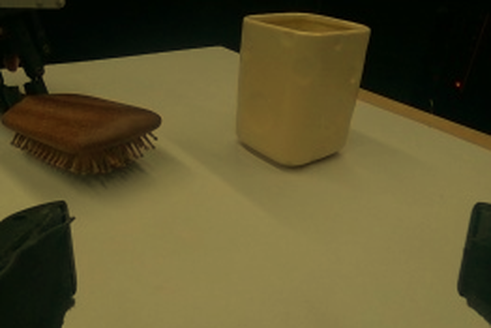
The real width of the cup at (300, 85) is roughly 3.8 in.
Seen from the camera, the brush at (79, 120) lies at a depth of 11.6 in.
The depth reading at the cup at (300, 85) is 11.8 in.
